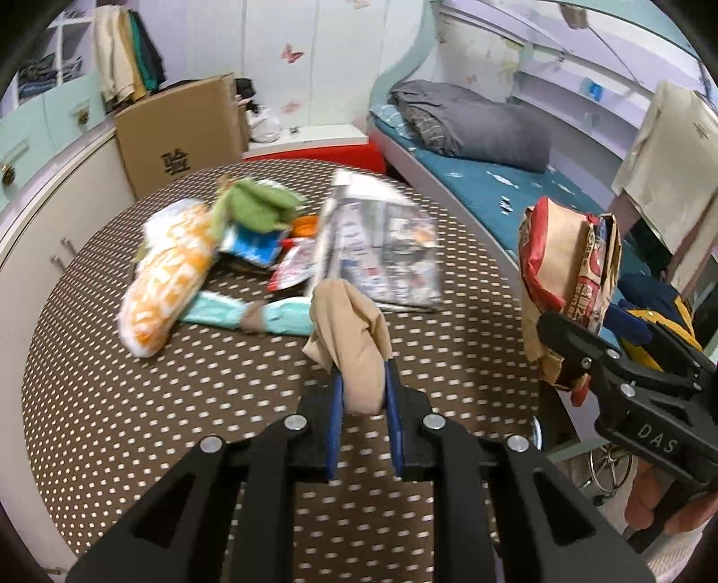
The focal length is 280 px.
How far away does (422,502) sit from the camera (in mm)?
126

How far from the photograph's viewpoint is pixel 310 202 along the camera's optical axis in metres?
0.296

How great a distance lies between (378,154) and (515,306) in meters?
1.392

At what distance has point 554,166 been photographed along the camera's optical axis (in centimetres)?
143.3

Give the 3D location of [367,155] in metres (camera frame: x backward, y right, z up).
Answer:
(-1.347, 0.033, 0.778)

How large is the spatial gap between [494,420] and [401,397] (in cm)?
11.6

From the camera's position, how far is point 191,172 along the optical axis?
2.602ft

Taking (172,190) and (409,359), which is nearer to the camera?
(409,359)

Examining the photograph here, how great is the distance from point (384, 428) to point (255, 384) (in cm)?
8.7

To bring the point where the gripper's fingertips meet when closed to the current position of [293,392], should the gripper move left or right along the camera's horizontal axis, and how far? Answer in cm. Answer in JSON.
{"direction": "left", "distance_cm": 4.3}

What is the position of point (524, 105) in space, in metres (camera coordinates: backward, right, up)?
(-1.439, 1.243, 1.486)

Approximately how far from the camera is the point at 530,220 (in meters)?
0.141

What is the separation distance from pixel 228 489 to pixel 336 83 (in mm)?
1774

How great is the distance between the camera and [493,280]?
0.242m

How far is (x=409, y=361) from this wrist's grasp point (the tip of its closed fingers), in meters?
0.064

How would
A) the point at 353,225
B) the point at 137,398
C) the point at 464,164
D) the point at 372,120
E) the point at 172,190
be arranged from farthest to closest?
1. the point at 372,120
2. the point at 464,164
3. the point at 172,190
4. the point at 353,225
5. the point at 137,398

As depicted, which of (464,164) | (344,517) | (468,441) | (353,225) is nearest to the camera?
(468,441)

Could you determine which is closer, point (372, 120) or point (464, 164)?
point (464, 164)

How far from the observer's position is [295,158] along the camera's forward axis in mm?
1230

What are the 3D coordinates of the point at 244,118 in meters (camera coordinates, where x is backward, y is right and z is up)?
(-1.037, -0.568, 0.882)

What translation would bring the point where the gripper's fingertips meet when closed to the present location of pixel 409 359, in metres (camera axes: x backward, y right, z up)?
(-0.055, 0.033, -0.006)

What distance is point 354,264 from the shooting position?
0.715ft

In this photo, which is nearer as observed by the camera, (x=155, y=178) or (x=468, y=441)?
(x=468, y=441)

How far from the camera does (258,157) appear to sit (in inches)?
46.16

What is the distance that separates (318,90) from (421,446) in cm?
174.3

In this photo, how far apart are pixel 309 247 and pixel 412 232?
9.1 centimetres

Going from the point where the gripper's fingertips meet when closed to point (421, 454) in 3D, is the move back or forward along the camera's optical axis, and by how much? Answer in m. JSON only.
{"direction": "back", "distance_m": 0.065}
